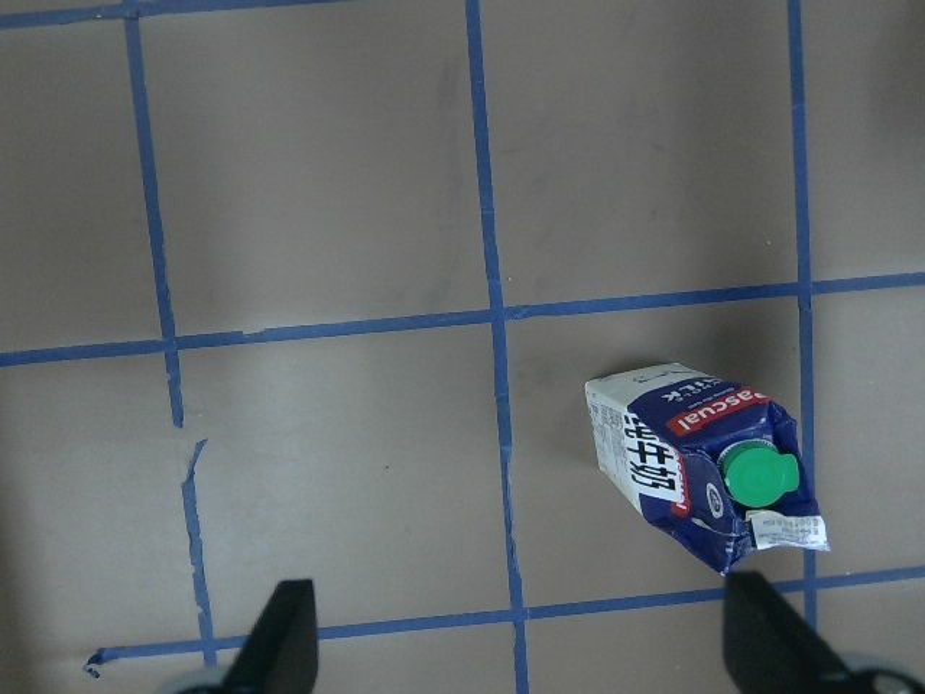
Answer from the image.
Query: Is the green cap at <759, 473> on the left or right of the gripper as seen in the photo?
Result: Right.
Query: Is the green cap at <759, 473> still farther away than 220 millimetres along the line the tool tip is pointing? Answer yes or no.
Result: No.
